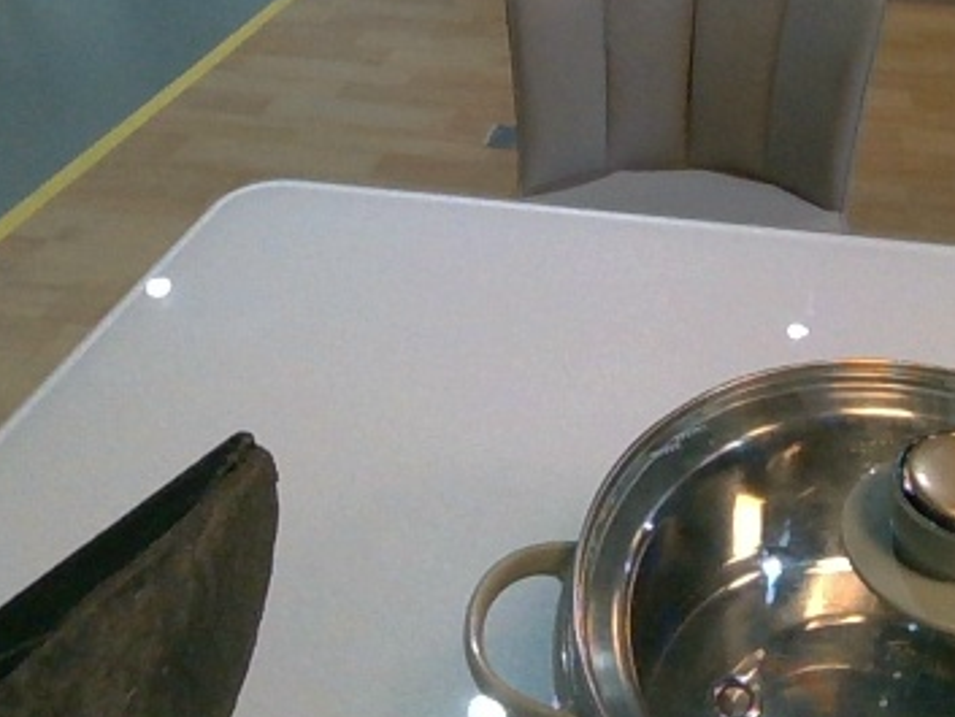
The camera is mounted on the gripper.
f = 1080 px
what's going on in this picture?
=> a shiny metal pot with a clear lid sits on a white table, with a padded chair behind it and a dark gripper finger poking in at the lower left.
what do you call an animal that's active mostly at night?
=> nocturnal
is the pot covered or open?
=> covered with a lid
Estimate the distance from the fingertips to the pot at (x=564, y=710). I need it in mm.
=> approximately 267 mm
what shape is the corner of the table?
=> the table corner is smoothly rounded.
